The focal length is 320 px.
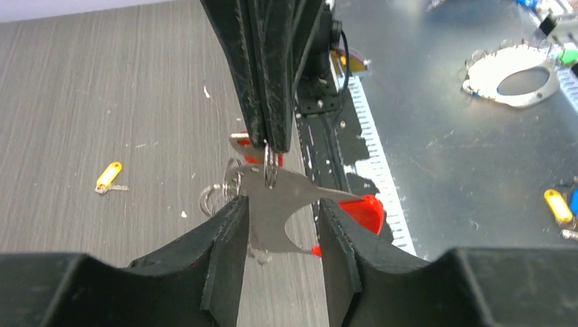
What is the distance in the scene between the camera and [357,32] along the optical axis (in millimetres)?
641

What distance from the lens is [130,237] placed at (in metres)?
0.47

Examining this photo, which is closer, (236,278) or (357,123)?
(236,278)

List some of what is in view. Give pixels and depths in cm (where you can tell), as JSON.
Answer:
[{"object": "keyring", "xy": [274, 200]}, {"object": "yellow-tagged key", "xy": [109, 176], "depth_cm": 50.9}]

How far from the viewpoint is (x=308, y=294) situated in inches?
16.55

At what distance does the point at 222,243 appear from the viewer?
0.09 meters

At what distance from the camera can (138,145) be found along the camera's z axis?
540 millimetres

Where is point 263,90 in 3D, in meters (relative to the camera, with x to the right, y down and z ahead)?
(-0.009, -0.026, 0.112)

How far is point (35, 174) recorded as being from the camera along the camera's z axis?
52.2 centimetres

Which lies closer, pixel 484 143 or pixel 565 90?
pixel 484 143

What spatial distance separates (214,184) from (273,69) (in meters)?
0.41

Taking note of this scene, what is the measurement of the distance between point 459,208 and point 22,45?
0.90 metres

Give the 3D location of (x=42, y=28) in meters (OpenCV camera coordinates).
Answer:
(-0.541, -0.297, 0.693)

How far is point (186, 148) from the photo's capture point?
533 millimetres

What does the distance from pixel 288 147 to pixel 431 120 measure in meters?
0.47

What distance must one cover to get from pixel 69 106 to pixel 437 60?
0.69 metres

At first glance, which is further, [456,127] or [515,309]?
[456,127]

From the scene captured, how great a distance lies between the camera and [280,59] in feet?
0.35
